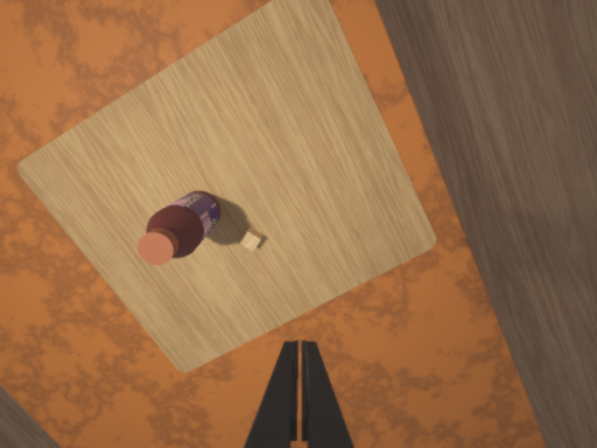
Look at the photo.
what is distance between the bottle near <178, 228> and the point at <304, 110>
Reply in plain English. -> Best guess: 20.3 cm.
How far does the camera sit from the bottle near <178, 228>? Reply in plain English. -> 28.9 cm.
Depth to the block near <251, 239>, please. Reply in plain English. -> Roughly 39.8 cm.
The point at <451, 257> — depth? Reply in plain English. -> The point at <451, 257> sits about 43.6 cm away.
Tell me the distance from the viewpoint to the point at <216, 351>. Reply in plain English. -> The camera is 46.4 cm from the point at <216, 351>.
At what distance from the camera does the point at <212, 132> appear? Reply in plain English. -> Close to 38.0 cm.
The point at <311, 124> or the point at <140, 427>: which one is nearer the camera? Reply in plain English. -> The point at <311, 124>, it seems.
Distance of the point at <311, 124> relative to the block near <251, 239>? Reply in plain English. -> About 16.1 cm.
